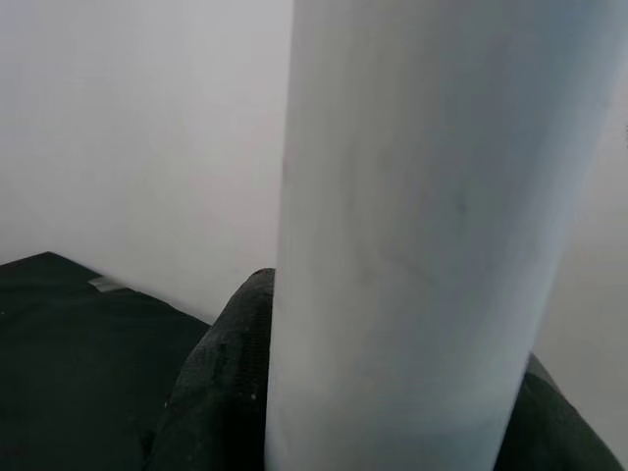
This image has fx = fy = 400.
Query: what is distance of the surface at (x=229, y=321) to the camera
Give it in cm. Just the number.
Result: 7.4
Query: Estimate how far from the lens the surface at (x=389, y=171) is. Give it in cm. Just the number.
Result: 6.1
Query: Let me know the depth of the surface at (x=455, y=184). Give it in cm. Just the number.
Result: 6.0
Query: Checking: how far is the surface at (x=414, y=392) from my camera right now? Give it in cm. Just the number.
Result: 7.5
Query: What's the camera depth reading for the surface at (x=234, y=299)? Give it in cm. Just the number.
Result: 8.2
Query: Using depth, how far is the surface at (x=414, y=392) from the surface at (x=234, y=299)? Give it in cm. Just the number.
Result: 4.0
